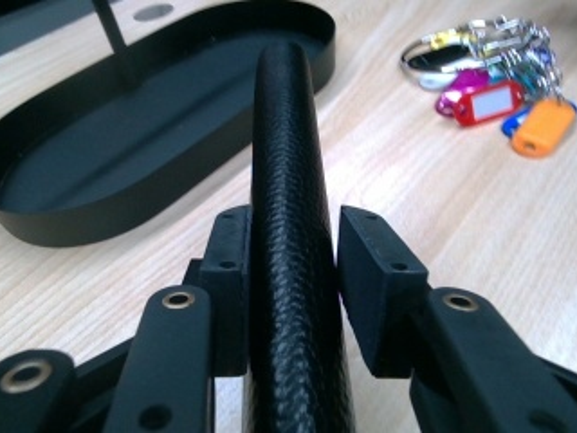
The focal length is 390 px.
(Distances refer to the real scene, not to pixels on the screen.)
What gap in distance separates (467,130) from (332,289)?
0.677ft

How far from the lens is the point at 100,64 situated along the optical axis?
1.013ft

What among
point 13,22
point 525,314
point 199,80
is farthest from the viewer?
point 13,22

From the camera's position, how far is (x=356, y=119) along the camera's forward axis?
0.907 ft

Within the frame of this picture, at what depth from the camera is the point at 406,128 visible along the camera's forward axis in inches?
10.43

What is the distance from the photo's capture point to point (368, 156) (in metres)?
0.251

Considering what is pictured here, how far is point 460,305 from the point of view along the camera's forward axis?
2.85 inches

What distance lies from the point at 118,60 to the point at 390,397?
310 mm

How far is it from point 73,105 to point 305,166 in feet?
0.881

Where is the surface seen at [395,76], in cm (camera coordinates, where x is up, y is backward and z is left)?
(10.8, -30.8, -8.2)

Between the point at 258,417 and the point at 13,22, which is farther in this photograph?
the point at 13,22

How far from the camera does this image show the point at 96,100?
0.318 m

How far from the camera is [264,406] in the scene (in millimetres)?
74

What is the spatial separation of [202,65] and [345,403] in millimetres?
334

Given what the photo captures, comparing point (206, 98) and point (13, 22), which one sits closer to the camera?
point (206, 98)

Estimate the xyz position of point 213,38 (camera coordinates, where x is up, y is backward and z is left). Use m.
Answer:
(0.174, -0.377, 0.073)

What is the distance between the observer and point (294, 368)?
3.02 inches

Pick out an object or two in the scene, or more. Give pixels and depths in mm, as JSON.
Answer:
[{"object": "black oval tray", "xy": [58, 224], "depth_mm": 204}, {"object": "long black textured case", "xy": [287, 181], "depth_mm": 112}]
